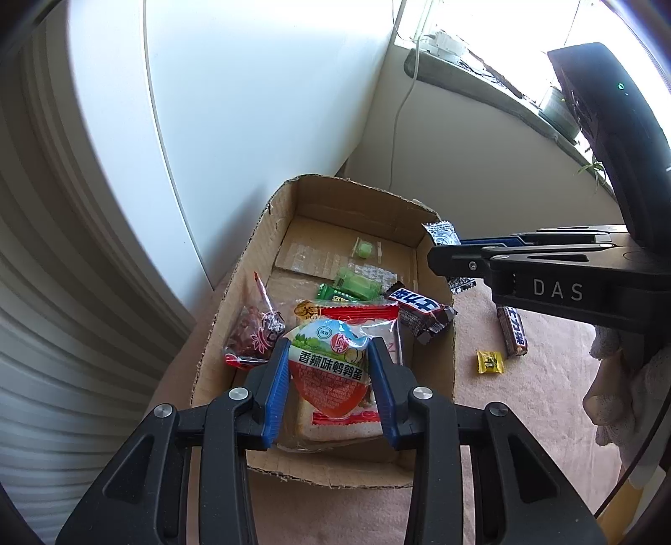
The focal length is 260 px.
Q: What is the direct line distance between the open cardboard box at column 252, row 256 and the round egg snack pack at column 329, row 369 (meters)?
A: Straight line: 0.132 meters.
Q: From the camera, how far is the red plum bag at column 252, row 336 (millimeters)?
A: 170 millimeters.
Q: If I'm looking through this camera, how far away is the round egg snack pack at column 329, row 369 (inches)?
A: The depth is 3.9 inches.
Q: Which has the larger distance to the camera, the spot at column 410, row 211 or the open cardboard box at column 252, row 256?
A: The more distant is the spot at column 410, row 211.
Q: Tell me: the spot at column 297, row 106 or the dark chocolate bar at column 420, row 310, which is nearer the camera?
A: I'd say the dark chocolate bar at column 420, row 310.
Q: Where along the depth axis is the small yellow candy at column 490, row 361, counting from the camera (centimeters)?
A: About 23.1 centimeters.
